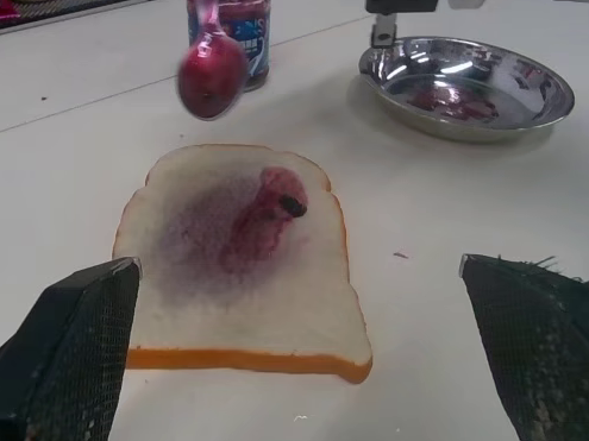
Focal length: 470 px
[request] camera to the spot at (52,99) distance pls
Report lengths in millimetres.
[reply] 308 mm
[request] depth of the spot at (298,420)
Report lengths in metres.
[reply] 0.156 m
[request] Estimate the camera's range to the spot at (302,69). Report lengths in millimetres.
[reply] 369 mm
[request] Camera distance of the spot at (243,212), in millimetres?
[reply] 216 mm
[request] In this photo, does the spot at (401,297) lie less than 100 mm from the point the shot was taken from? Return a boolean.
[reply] false
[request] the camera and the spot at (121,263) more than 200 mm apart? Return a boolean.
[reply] false
